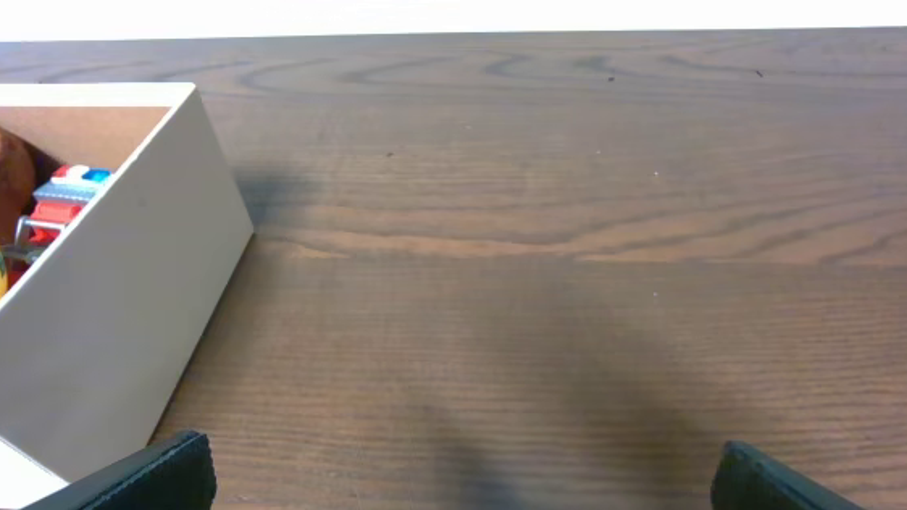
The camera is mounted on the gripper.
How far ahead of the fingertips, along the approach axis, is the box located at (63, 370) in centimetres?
roughly 9.0 centimetres

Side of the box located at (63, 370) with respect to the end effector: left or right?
left

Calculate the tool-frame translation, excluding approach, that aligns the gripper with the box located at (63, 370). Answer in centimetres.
left by 14.6 centimetres, then down by 3.6 centimetres

